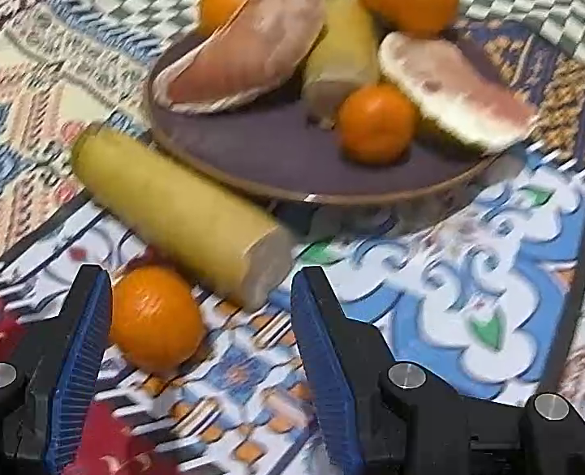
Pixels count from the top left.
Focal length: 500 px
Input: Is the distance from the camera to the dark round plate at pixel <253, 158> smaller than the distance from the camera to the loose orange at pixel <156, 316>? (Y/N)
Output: N
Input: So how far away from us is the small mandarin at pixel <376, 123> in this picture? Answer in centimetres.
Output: 20.5 cm.
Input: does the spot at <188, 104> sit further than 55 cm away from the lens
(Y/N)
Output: N
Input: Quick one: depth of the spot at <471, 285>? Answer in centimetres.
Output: Close to 19.1 cm.
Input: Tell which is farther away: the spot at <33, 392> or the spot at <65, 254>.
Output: The spot at <65, 254> is further.
